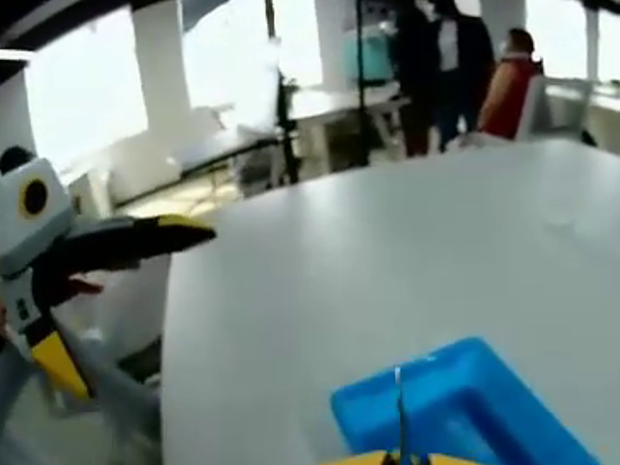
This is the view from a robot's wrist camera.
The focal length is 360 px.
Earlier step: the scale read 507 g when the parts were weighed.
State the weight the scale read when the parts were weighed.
507 g

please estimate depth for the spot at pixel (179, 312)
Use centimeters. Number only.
45.8

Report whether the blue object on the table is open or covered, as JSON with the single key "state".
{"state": "open"}

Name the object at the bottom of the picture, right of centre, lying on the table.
A blue plastic container

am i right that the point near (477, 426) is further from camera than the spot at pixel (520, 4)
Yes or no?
No.

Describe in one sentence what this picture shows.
A blurry indoor view over a pale table with a blue plastic container on it, a white, black and yellow gripper-like device at the left, and people in front of bright windows in the background.

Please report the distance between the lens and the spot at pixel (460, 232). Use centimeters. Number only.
49.9

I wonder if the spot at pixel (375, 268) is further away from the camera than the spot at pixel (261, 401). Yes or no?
Yes.

